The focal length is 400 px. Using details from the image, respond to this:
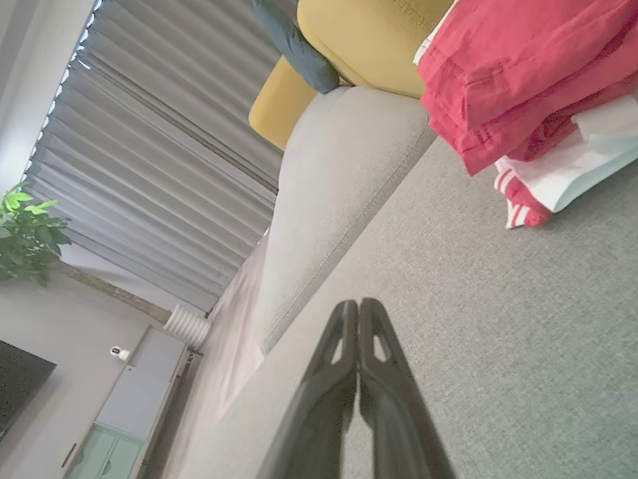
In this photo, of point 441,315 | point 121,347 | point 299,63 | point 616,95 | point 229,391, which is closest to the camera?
point 616,95

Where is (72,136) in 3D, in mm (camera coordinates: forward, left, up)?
(3725, 2133, 885)

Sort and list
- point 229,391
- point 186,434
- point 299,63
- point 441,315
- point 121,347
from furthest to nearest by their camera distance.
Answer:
point 121,347 > point 186,434 > point 229,391 > point 299,63 > point 441,315

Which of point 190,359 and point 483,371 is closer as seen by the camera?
point 483,371

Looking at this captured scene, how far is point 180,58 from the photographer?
353.6 centimetres

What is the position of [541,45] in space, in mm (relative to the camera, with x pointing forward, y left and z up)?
(173, -97, 85)

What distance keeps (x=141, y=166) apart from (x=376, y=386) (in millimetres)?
4130

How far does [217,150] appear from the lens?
379.2cm

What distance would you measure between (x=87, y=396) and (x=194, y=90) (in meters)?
2.551

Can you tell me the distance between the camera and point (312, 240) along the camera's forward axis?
2.375 feet

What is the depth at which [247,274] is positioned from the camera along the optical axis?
11.672 feet

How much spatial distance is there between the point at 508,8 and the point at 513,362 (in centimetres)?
17.6

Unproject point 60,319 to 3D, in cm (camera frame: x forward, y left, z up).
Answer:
(318.2, 199.4, -62.1)

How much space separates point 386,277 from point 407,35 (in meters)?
0.379

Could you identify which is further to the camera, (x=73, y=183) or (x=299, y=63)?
(x=73, y=183)

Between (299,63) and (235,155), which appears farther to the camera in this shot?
(235,155)

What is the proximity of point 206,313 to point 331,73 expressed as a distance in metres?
3.230

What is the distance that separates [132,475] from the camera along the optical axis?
7.111 feet

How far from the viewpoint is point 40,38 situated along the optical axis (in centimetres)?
336.8

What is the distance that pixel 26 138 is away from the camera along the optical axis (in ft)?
11.904

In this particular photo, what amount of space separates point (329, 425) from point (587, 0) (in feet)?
0.693

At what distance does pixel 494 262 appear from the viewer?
8.48 inches

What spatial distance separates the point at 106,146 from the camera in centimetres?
375.4
